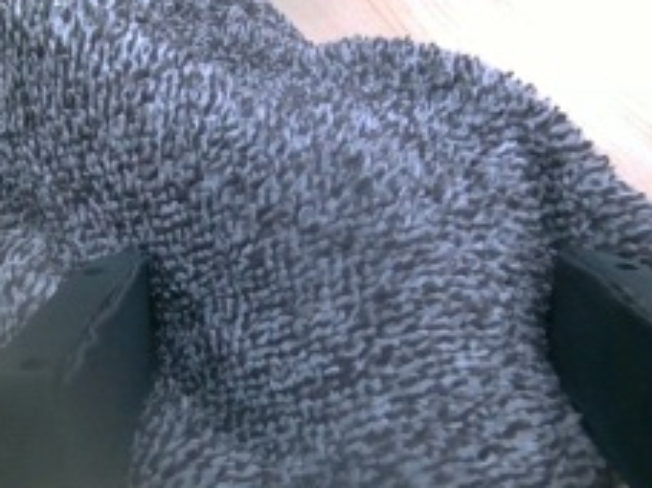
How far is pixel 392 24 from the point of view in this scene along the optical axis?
0.161 meters

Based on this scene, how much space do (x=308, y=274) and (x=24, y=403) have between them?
0.041 metres

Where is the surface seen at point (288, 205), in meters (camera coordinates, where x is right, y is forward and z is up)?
(-0.006, 0.091, 0.006)

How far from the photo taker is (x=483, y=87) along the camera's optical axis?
10.0cm

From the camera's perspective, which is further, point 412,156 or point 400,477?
point 412,156

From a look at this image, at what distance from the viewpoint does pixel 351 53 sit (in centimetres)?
11.0

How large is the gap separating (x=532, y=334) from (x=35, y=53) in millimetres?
90

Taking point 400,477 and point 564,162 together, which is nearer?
point 400,477

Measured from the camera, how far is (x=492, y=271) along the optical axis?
0.089 metres

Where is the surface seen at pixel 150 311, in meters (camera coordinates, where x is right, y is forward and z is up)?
(-0.026, 0.092, -0.010)

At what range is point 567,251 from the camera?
0.092 m

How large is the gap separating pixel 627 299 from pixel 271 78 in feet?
0.212

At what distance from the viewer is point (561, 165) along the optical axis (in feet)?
0.321

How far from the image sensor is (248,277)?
0.089 meters

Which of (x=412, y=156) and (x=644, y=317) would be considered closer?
(x=644, y=317)

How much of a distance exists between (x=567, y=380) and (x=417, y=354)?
0.021 meters

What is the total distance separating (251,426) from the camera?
8.1 centimetres

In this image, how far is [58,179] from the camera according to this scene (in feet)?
0.321

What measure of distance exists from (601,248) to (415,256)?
29 millimetres

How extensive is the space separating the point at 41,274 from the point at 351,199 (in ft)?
0.158

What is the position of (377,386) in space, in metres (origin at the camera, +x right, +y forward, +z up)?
(0.007, 0.080, -0.018)
